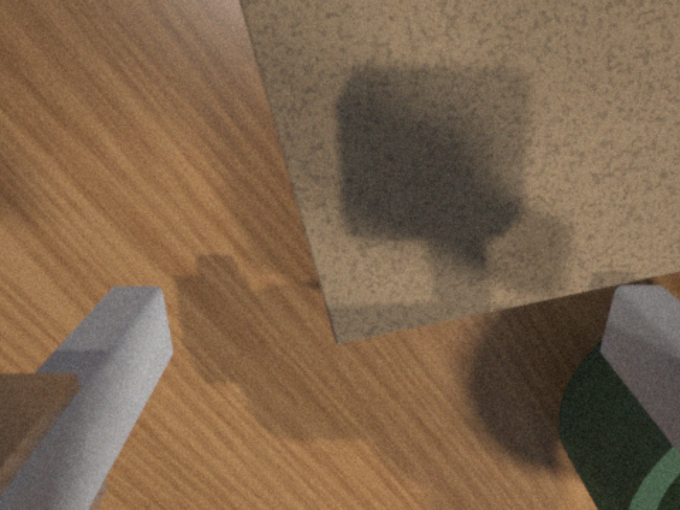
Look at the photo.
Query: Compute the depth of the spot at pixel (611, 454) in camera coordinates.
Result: I'd say 15 centimetres.
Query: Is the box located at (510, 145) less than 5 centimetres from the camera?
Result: No.
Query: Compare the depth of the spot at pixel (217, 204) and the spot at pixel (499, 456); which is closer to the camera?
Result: The spot at pixel (217, 204).
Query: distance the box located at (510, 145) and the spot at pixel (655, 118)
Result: I get 4 centimetres.
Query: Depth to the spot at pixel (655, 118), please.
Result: 12 centimetres.
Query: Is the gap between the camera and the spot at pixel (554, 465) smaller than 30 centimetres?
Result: Yes.
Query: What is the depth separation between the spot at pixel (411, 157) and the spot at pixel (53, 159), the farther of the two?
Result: The spot at pixel (53, 159) is 3 centimetres farther back.
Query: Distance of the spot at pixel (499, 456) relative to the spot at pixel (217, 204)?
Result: Around 15 centimetres, point to point.
